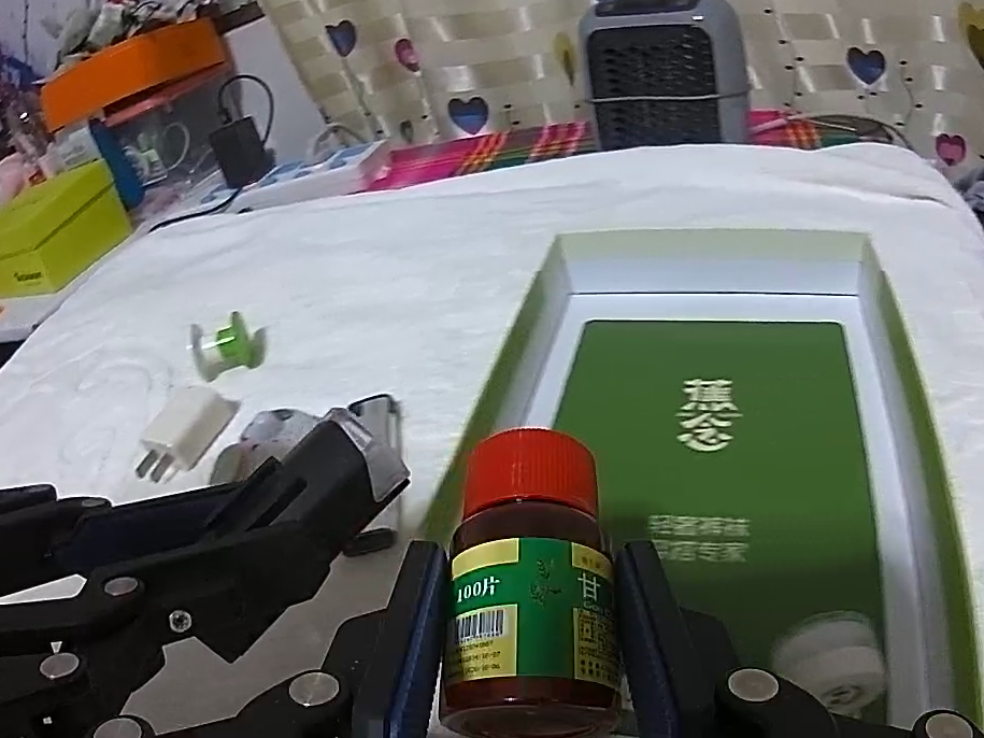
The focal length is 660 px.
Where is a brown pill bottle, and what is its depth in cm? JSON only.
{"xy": [530, 637], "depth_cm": 9.8}
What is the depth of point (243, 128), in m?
0.594
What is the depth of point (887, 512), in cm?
18.9
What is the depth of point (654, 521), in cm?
21.0
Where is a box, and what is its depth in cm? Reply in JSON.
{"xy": [71, 218], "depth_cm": 64.4}
